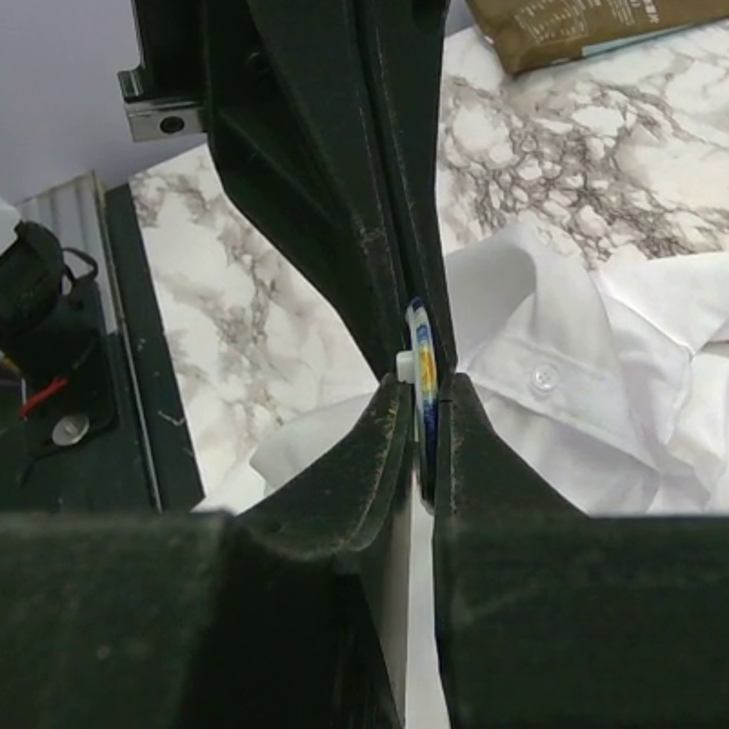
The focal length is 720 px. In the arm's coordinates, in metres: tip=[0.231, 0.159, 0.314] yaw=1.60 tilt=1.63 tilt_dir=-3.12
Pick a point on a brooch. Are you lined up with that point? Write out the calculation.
Brooch: at (419, 371)
Going straight down, the gripper lands: below the picture
Error right in the picture ~ -0.002 m
Error up in the picture ~ 0.001 m
Picture right, in the arm's axes = (cos(yaw), sin(yaw)) = (cos(1.60), sin(1.60)) = (-0.029, 1.000)
Picture up, in the arm's axes = (-sin(yaw), cos(yaw)) = (-1.000, -0.029)
Move = error right * picture right + error up * picture up = -0.002 * (-0.029, 1.000) + 0.001 * (-1.000, -0.029) = (-0.001, -0.002) m
Target = tip + move = (0.231, 0.159) + (-0.001, -0.002) = (0.230, 0.157) m
Length of the move = sqrt((-0.001)**2 + (-0.002)**2) = 0.002 m
Lined up (within 0.02 m)? 0.002 < 0.02, so yes
